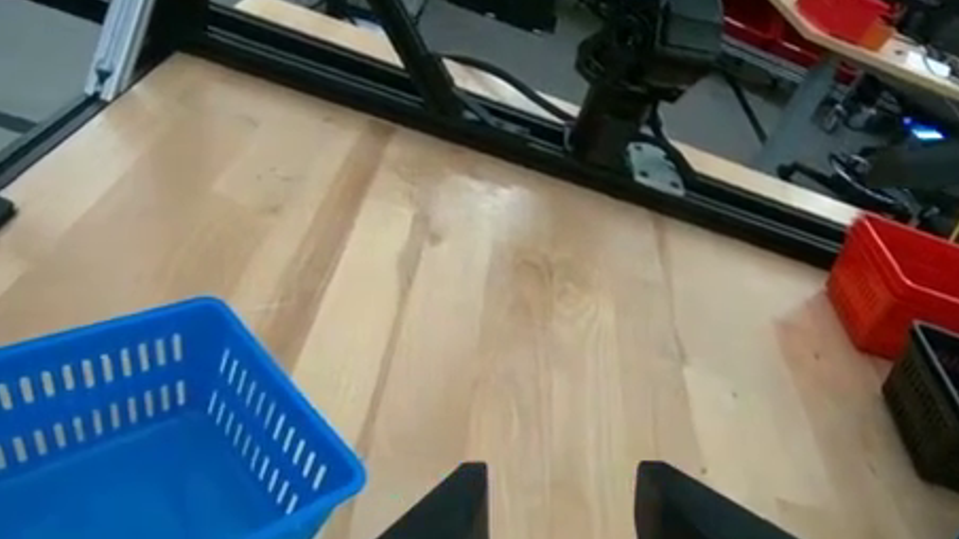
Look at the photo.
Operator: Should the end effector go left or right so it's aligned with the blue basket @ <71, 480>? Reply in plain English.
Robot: The blue basket @ <71, 480> lies to the gripper's left.
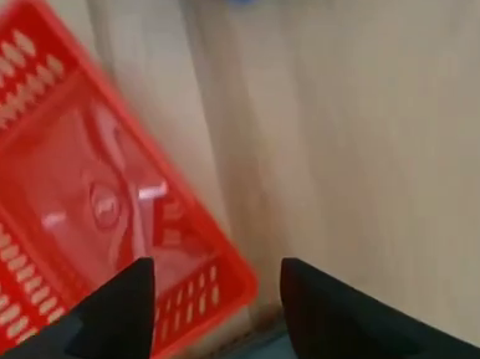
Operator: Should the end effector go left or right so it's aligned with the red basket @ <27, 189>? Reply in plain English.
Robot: The red basket @ <27, 189> lies to the gripper's left.
